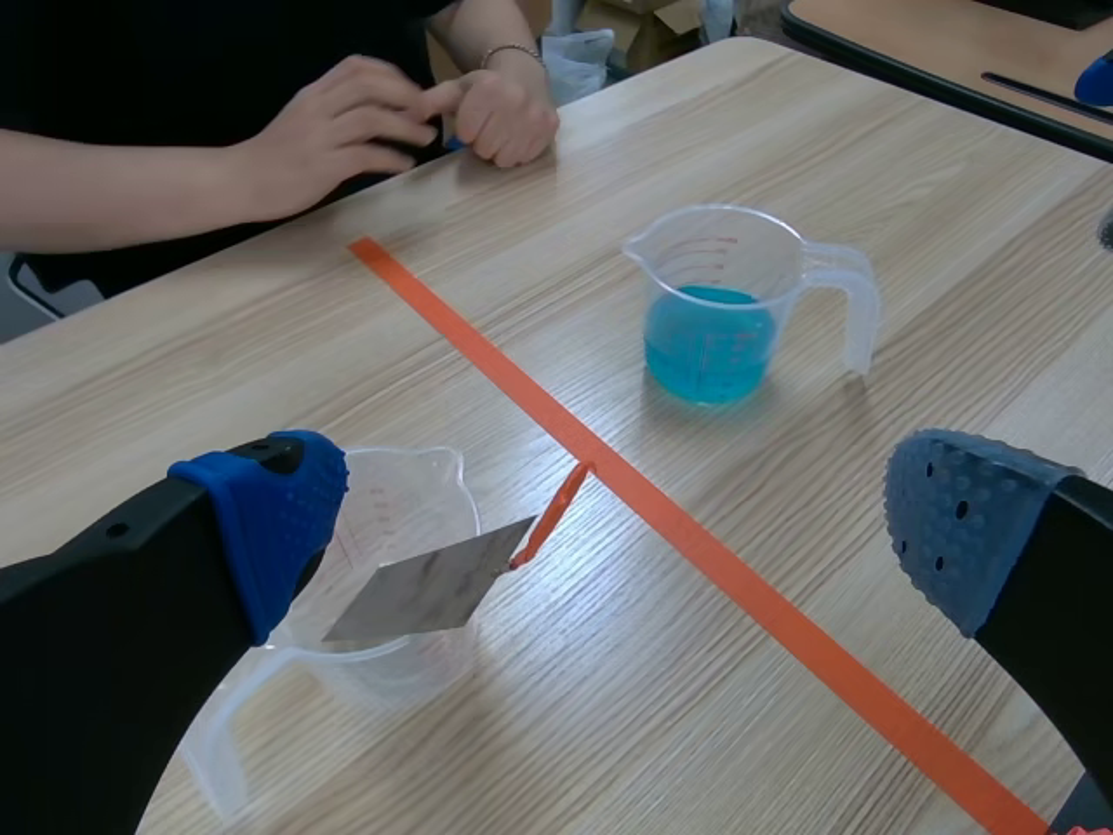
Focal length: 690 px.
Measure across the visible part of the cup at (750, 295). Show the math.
Actual size ≈ 12.3 cm
Edges: (646, 317), (872, 271)
Size in the image = √((872 - 646)² + (317 - 271)²) = 231 px
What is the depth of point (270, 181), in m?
0.478
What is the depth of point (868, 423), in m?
0.401
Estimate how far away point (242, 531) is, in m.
0.088
